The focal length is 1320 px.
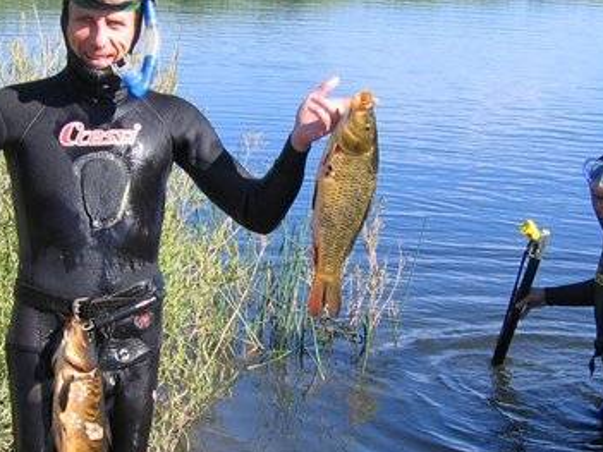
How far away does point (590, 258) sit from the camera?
1129 centimetres

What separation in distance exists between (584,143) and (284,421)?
344 inches

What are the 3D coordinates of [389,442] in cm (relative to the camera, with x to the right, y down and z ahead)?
(50, 124, 755)

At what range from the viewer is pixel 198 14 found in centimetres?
2355

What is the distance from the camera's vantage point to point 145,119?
14.7 feet

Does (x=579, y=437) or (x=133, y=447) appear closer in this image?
(x=133, y=447)

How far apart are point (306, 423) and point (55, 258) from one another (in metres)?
3.60

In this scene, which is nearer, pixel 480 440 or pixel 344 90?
pixel 480 440

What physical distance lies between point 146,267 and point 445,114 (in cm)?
1257

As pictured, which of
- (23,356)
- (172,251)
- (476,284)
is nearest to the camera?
(23,356)

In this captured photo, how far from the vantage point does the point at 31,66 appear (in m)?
6.54

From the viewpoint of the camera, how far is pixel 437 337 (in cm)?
928

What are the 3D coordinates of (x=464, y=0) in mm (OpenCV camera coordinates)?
(3777, -5209, 30366)

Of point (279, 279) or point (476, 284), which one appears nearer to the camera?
point (279, 279)

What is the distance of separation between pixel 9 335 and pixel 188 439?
2759 millimetres

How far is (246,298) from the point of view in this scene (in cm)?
786

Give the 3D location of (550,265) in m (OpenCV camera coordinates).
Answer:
(2.10, 0.33, 11.08)

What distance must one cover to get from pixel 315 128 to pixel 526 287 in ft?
14.3

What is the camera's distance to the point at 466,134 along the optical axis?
15.6m

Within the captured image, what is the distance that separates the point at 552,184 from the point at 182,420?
25.7 ft

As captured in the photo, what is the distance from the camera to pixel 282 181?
172 inches

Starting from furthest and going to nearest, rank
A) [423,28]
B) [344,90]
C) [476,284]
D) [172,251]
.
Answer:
[423,28] > [344,90] > [476,284] > [172,251]

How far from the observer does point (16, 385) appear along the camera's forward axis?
4307 millimetres
